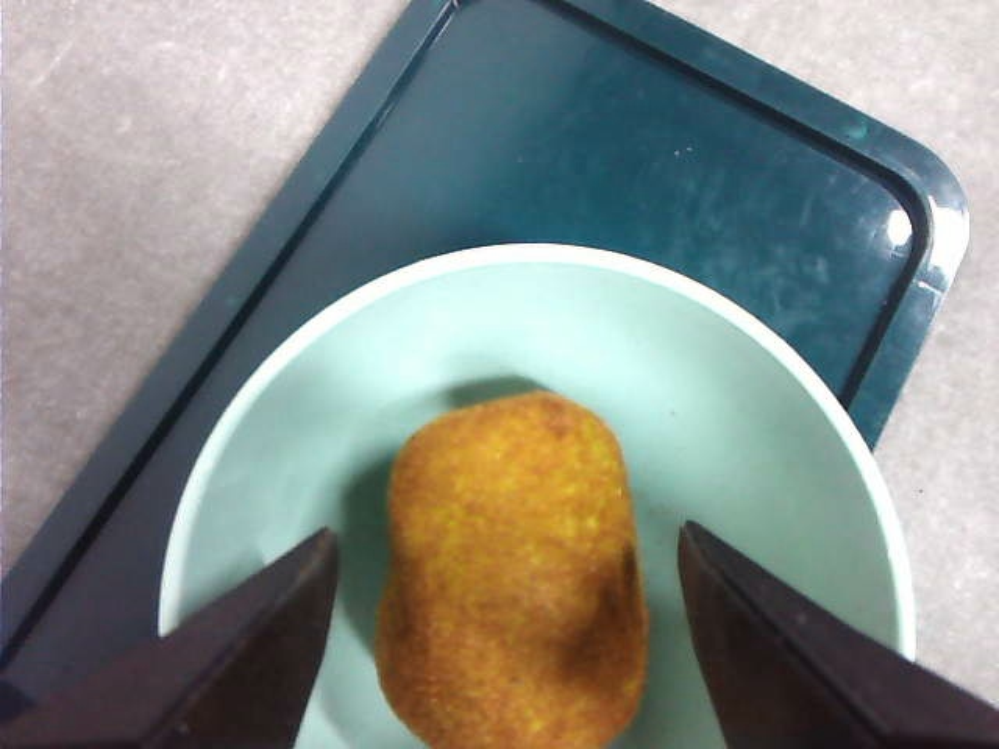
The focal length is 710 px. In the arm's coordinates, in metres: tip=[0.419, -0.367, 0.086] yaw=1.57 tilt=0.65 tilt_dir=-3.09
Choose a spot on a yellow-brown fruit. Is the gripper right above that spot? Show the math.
Yellow-brown fruit: pixel (515, 585)
Going straight down, the gripper lands at: (517, 546)
Gap right in the picture ≈ -0.001 m
Gap up in the picture ≈ -0.006 m
Picture right, in the arm's axes = (cos(yaw), sin(yaw)) = (cos(1.57), sin(1.57)) = (0.001, 1.000)
Picture up, in the arm's axes = (-sin(yaw), cos(yaw)) = (-1.000, 0.001)
Move = gap right * picture right + gap up * picture up = -0.001 * (0.001, 1.000) + (-0.006) * (-1.000, 0.001) = (0.006, -0.001) m
Goal = tip + move = (0.419, -0.367) + (0.006, -0.001) = (0.425, -0.368) m
Length of the move = sqrt(0.006^2 + (-0.001)^2) = 0.006 m
Lined up (within 0.02 m)? 0.006 < 0.02, so yes
